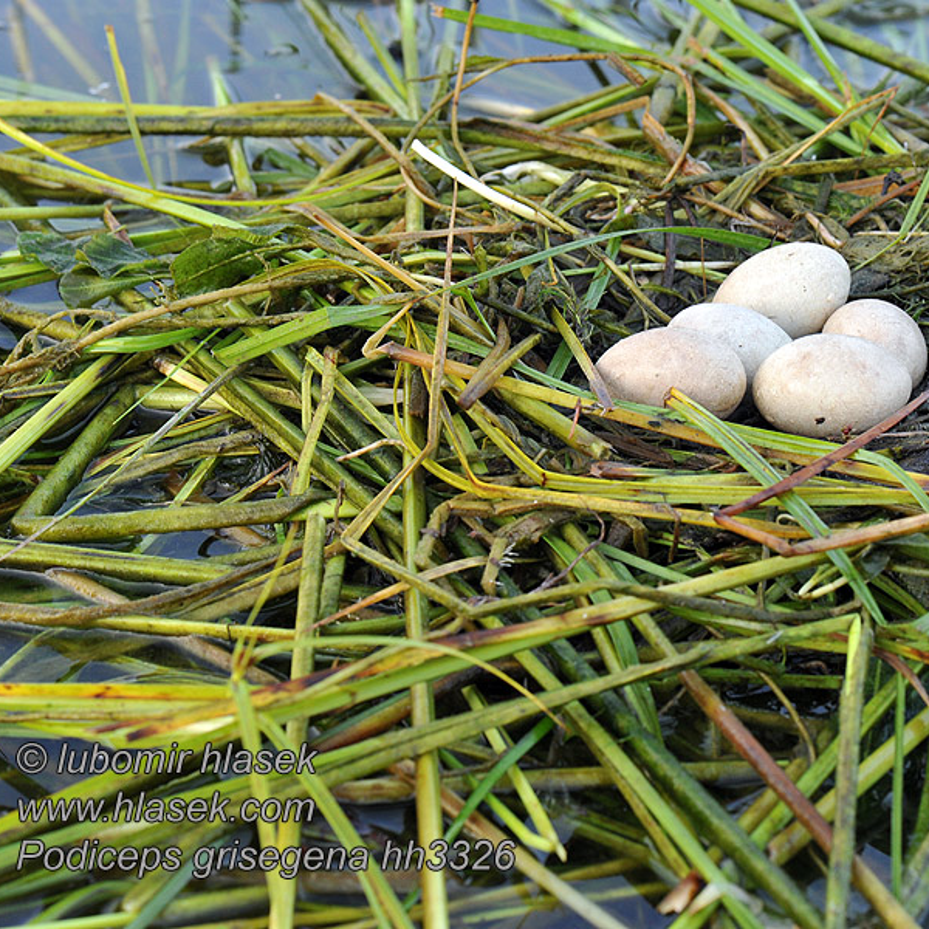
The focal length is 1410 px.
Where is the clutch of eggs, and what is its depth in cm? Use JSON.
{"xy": [779, 347], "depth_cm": 46.0}
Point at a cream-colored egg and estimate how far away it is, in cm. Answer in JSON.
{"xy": [830, 386], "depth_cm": 43.1}
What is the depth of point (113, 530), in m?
0.414
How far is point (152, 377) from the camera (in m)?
0.467
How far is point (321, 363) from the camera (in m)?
0.440
